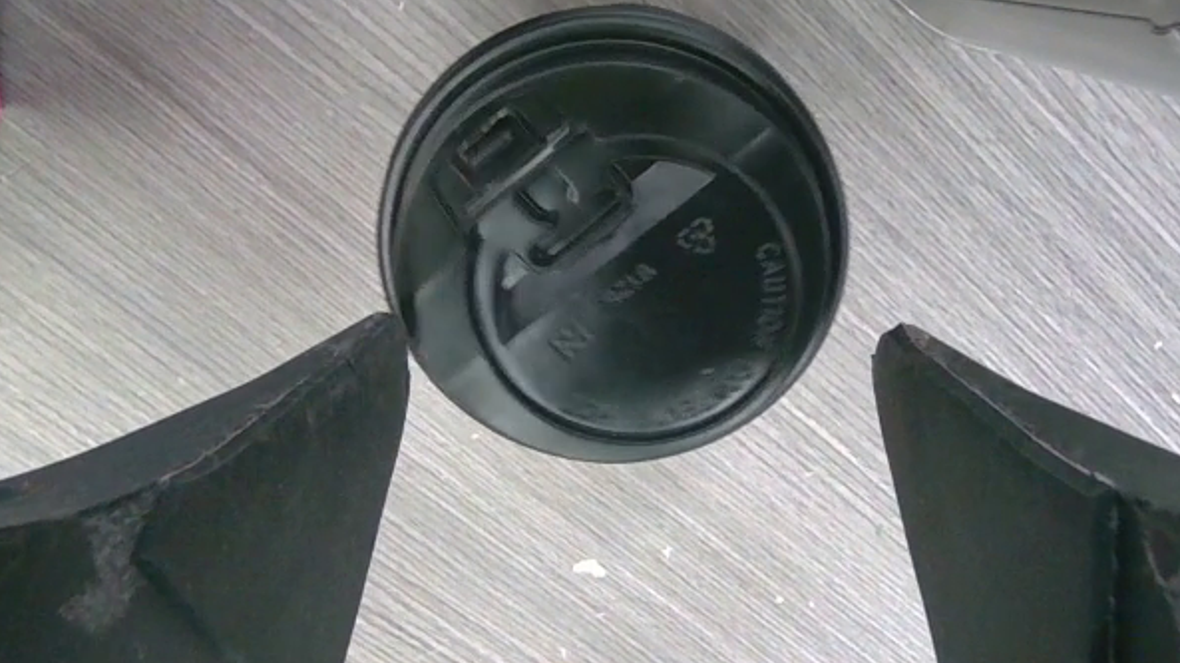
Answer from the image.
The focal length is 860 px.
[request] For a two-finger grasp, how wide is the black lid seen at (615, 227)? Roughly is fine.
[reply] around 8 cm
